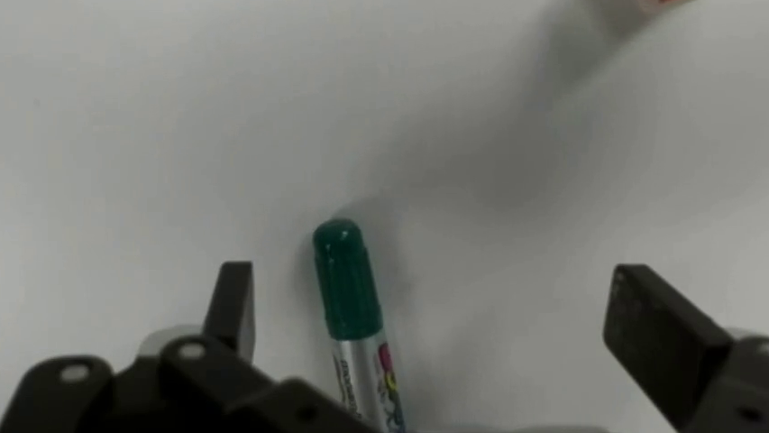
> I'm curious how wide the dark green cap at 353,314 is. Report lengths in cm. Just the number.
1.6
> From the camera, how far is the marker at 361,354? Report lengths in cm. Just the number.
19.7
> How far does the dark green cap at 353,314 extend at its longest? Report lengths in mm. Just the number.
36
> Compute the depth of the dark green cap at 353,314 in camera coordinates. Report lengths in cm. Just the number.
19.5
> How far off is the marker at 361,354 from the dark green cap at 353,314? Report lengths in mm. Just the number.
13
